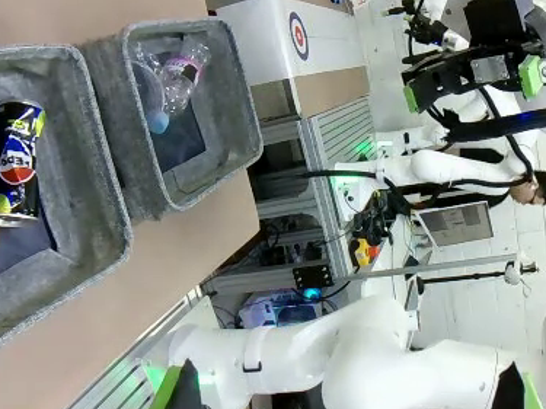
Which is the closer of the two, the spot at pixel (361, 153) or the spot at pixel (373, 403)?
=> the spot at pixel (373, 403)
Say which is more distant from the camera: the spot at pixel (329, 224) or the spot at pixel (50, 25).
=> the spot at pixel (329, 224)
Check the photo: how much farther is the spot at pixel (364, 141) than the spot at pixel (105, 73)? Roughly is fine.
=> 197 centimetres
